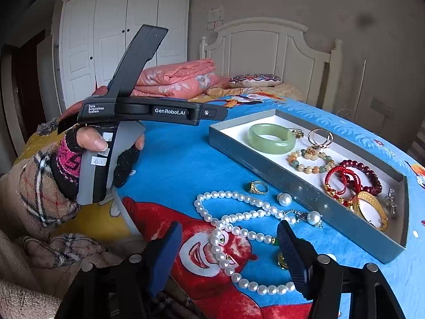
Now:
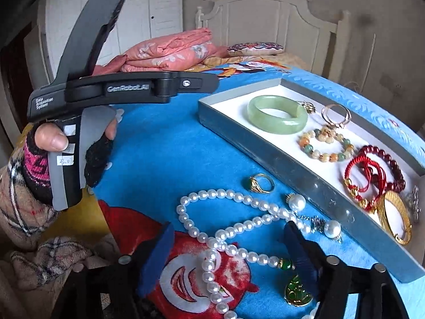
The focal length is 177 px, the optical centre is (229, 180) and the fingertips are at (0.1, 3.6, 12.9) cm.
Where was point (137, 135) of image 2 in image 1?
[156, 150]
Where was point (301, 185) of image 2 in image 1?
[289, 188]
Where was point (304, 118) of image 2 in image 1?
[293, 141]
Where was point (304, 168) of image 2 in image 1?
[294, 176]
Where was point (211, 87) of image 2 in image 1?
[222, 116]
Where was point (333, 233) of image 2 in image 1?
[315, 220]
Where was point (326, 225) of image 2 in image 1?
[308, 215]
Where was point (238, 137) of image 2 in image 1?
[240, 155]
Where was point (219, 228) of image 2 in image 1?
[225, 214]
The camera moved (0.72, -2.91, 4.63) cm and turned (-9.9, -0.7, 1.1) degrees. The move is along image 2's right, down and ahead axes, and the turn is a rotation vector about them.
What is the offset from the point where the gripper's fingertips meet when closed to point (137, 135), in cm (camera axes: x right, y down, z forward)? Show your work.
Same point in image 1: (156, 150)
Lens distortion: too large to triangulate
Depth ~ 20.2 cm
Right of the camera ~ -12.0 cm
Down from the camera ~ -5.9 cm
From the fingertips = (right, down, depth) - fingertips = (-12.0, -5.9, 20.2) - (0.1, 3.6, 12.9) = (-12.1, -9.5, 7.3) cm
Between the fingers? no
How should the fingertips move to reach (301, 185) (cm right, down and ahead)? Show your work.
Same point in image 1: (289, 188)
Lens distortion: small
Corrected for the turn = (289, 188) rotated by (9.9, 0.7, -1.1) degrees = (292, 156)
Disparity in y = 156 - 185 = -29 px
Pixels from centre = 156 - 180 = -24 px
Depth = (focal length * move down - pixels from centre * move ahead) / disparity = (177 * (-2.91) - (-24) * 4.63) / (-29) = (-515.07 - (-111.12)) / (-29) = -403.95 / (-29) = 13.9 cm
Right of the camera ~ 6.0 cm
Down from the camera ~ 0.5 cm
From the fingertips = (right, down, depth) - fingertips = (6.0, 0.5, 13.9) - (0.1, 3.6, 12.9) = (5.9, -3.1, 1.0) cm
Between the fingers? no
